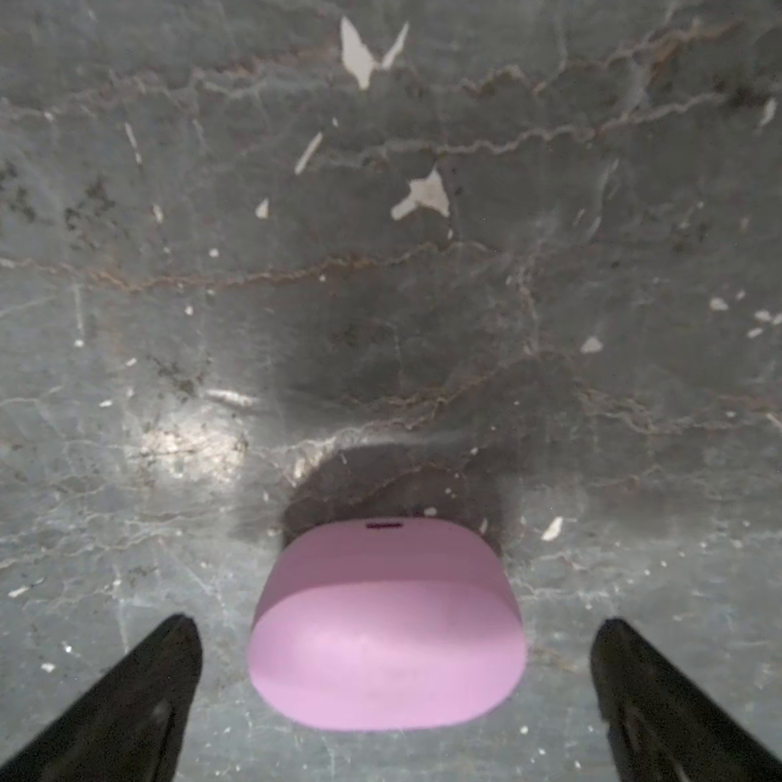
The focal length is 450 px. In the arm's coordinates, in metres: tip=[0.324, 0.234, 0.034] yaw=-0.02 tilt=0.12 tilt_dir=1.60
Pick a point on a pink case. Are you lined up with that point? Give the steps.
Pink case: pixel (388, 627)
Where the gripper would land: (394, 638)
Error right in the picture ~ -0.001 m
Error up in the picture ~ 0.008 m
Picture right, in the arm's axes = (cos(yaw), sin(yaw)) = (cos(-0.02), sin(-0.02)) = (1.000, -0.020)
Picture up, in the arm's axes = (-sin(yaw), cos(yaw)) = (0.020, 1.000)
Move = error right * picture right + error up * picture up = -0.001 * (1.000, -0.020) + 0.008 * (0.020, 1.000) = (-0.001, 0.008) m
Target = tip + move = (0.324, 0.234) + (-0.001, 0.008) = (0.323, 0.242) m
Distance to move = sqrt((-0.001)**2 + 0.008**2) = 0.008 m
Lined up (within 0.02 m)? 0.008 < 0.02, so yes
